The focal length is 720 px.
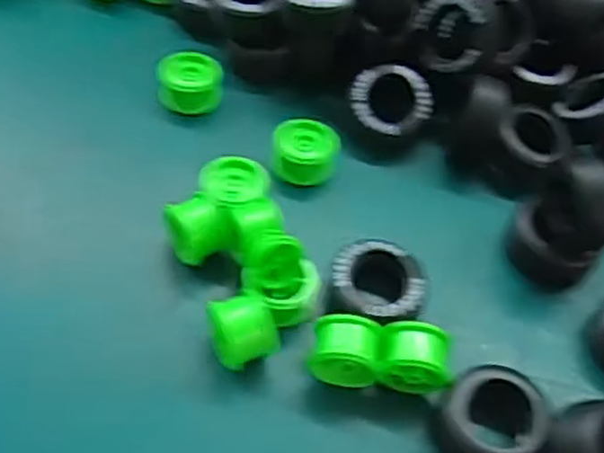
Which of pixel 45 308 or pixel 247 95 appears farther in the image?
pixel 247 95

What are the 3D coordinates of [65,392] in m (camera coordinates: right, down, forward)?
(-0.118, 0.083, 0.356)

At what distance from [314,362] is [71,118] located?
224 mm

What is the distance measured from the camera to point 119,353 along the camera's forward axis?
1.206ft

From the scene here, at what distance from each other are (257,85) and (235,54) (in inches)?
0.93

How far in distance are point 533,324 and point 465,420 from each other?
8.1 cm

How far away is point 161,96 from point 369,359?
8.37 inches

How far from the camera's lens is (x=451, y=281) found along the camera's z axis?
15.27 inches

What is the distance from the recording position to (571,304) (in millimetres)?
386

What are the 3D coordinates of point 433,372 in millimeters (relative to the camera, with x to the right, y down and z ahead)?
(61, 67, 330)

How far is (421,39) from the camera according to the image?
42.9cm

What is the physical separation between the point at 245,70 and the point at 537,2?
0.186m

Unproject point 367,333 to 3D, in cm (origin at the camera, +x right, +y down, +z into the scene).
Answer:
(3.0, 5.0, 33.4)

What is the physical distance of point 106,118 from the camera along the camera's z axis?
17.31 inches

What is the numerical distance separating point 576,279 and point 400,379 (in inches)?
4.87

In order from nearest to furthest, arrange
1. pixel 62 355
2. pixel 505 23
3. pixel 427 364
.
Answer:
pixel 427 364
pixel 62 355
pixel 505 23

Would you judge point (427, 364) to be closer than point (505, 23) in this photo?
Yes

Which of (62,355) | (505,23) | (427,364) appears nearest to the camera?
(427,364)

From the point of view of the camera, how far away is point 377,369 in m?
0.330

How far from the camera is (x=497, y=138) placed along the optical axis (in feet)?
1.355

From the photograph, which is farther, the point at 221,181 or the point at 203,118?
the point at 203,118

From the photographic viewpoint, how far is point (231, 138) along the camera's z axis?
44.2cm

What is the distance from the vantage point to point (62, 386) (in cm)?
35.7
